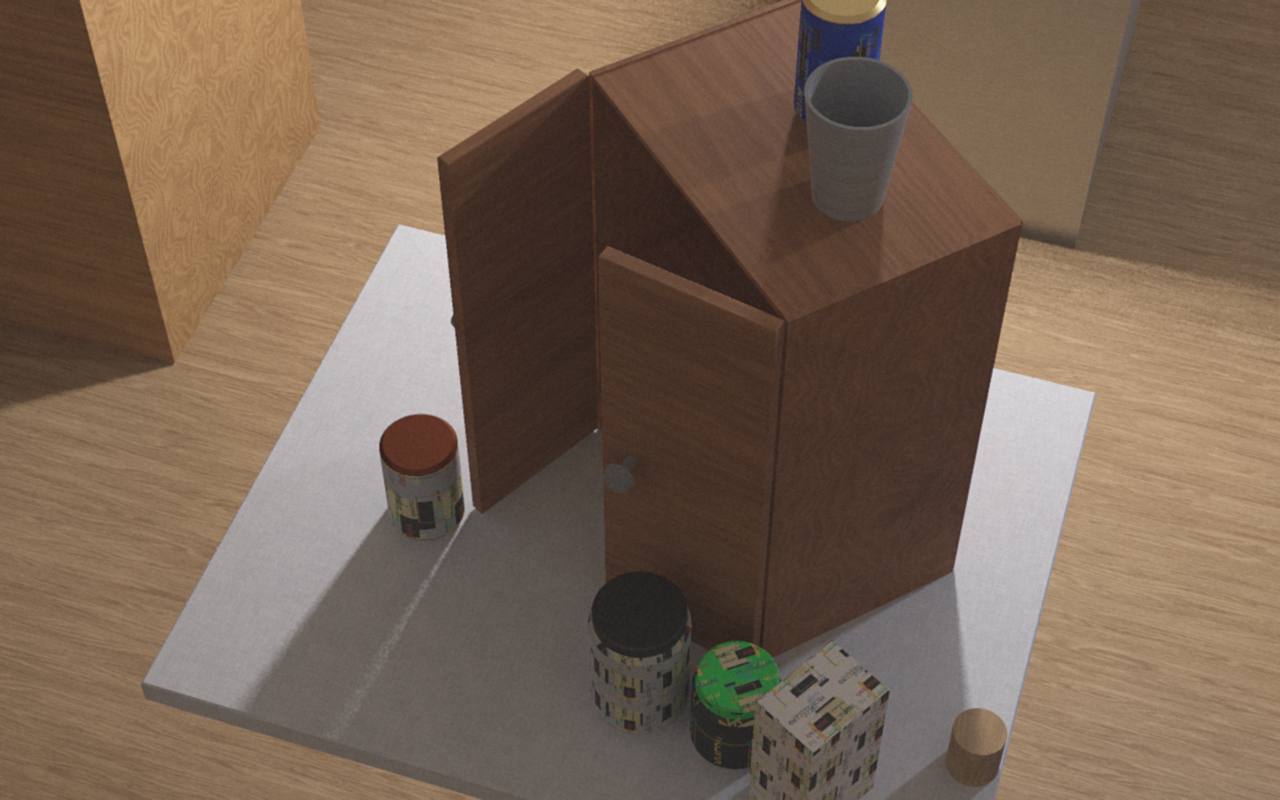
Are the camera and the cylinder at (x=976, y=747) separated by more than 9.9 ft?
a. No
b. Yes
a
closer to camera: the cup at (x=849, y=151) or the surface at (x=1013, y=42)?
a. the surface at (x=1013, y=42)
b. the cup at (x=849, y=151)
b
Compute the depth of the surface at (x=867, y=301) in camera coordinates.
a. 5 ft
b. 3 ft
a
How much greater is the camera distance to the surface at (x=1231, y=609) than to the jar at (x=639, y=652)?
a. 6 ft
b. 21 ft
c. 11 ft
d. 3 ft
d
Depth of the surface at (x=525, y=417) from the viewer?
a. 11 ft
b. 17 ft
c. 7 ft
c
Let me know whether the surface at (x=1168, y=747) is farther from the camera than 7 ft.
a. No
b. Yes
b
